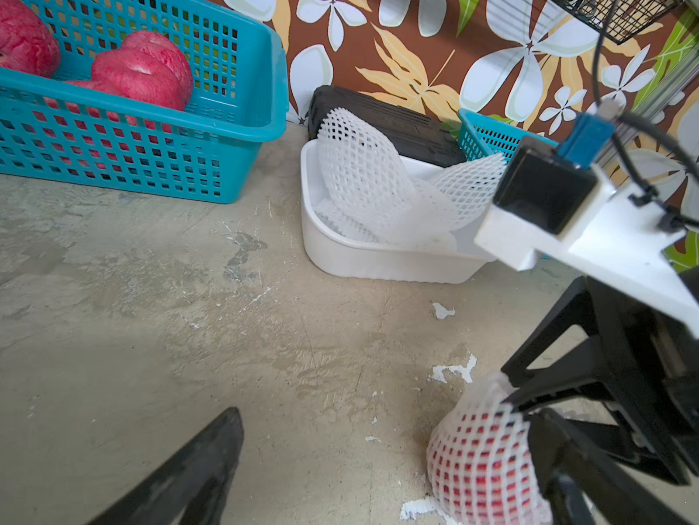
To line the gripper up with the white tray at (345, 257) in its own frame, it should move 4 centimetres left and 4 centimetres down.
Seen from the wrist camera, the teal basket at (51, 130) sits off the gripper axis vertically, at 7 centimetres up.
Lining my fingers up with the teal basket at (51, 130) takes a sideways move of 25 centimetres left.
